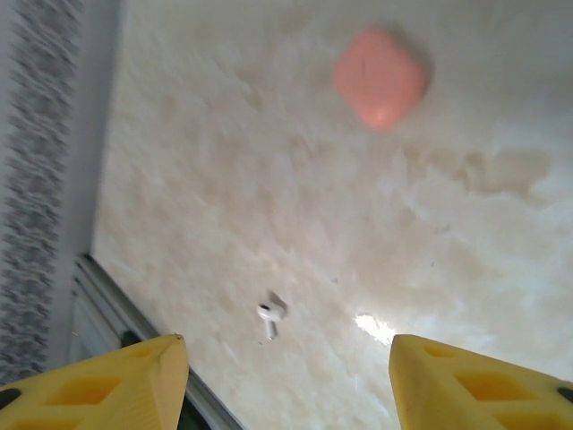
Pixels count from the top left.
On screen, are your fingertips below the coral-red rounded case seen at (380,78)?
Yes.
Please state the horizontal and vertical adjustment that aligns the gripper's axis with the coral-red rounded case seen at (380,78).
Right 5.6 centimeters, up 5.7 centimeters.
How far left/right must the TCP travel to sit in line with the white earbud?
Left 1.3 centimeters.
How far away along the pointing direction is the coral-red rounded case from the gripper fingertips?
15.3 centimeters.
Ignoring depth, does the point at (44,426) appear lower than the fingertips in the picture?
Yes.
